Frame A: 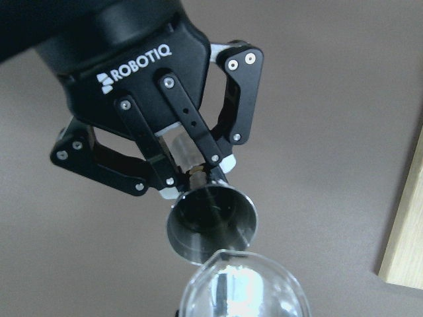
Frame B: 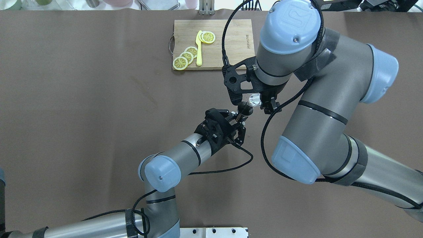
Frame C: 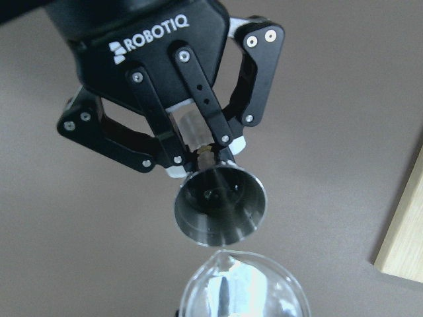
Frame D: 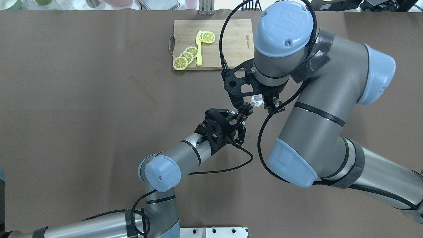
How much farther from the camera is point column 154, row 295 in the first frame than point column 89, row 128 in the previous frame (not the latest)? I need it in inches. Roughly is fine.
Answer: 8 inches
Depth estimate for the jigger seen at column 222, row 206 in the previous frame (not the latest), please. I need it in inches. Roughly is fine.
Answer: around 7 inches
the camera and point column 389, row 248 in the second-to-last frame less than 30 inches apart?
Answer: yep
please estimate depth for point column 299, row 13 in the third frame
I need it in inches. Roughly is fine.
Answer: around 13 inches
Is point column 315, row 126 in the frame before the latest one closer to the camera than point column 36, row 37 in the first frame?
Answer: nope
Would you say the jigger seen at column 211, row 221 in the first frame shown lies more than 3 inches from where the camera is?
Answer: yep
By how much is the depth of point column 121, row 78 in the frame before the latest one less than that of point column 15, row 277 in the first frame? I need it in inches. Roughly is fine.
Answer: 8 inches
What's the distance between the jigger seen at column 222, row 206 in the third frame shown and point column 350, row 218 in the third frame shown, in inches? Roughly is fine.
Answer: around 11 inches
